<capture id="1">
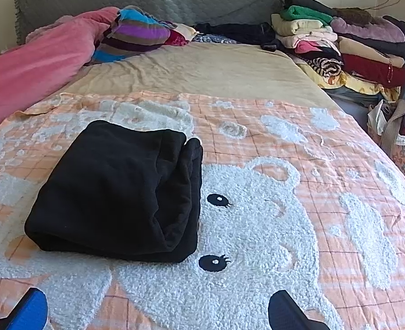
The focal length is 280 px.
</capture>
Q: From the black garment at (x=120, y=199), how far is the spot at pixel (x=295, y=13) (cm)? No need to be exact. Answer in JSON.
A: {"estimate_cm": 180}
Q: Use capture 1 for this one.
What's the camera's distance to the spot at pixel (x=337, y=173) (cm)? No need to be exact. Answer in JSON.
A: {"estimate_cm": 48}
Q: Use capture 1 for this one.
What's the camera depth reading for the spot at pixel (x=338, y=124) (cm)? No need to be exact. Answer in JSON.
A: {"estimate_cm": 69}
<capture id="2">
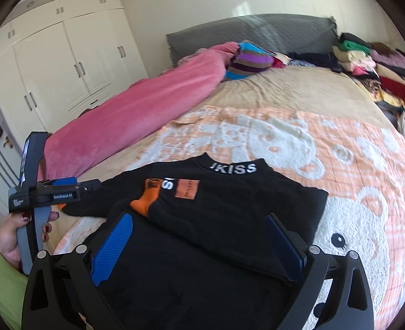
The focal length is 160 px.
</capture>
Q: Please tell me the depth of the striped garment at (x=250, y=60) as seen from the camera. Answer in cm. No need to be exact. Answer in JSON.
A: {"estimate_cm": 89}
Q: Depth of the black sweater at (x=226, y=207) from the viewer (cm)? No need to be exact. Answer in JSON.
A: {"estimate_cm": 27}
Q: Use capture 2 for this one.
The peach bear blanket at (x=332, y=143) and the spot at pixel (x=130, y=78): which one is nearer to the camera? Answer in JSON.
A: {"estimate": "peach bear blanket at (x=332, y=143)"}
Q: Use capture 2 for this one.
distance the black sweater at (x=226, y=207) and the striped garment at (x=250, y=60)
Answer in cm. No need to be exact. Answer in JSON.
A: {"estimate_cm": 102}
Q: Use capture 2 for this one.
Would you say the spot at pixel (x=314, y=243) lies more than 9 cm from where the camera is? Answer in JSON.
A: {"estimate": true}
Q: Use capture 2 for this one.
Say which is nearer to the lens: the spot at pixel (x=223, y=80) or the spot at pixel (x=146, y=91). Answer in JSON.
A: {"estimate": "spot at pixel (x=146, y=91)"}
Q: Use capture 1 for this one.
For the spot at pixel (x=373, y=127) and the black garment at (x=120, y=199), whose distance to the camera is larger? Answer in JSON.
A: {"estimate": "spot at pixel (x=373, y=127)"}
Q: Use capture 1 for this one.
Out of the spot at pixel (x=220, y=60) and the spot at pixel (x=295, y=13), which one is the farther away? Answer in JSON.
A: {"estimate": "spot at pixel (x=295, y=13)"}
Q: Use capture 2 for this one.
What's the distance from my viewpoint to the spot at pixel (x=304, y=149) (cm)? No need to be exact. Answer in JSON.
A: {"estimate_cm": 34}
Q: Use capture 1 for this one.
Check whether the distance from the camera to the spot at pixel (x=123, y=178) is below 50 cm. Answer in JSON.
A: {"estimate": true}
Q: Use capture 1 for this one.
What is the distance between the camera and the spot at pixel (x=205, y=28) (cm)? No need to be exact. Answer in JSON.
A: {"estimate_cm": 184}
